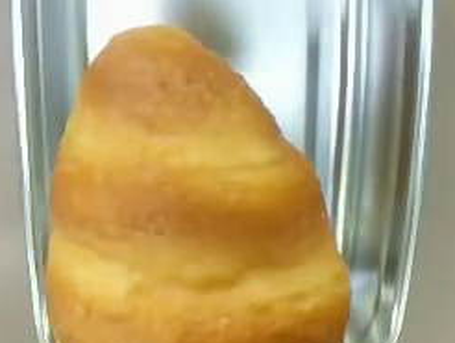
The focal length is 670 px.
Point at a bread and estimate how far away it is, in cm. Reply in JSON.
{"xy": [195, 290], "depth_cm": 10.1}
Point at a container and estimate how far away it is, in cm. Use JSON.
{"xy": [404, 102], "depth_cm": 20.8}
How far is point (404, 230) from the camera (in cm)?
21.6
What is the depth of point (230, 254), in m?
0.101
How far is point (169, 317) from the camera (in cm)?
10.1
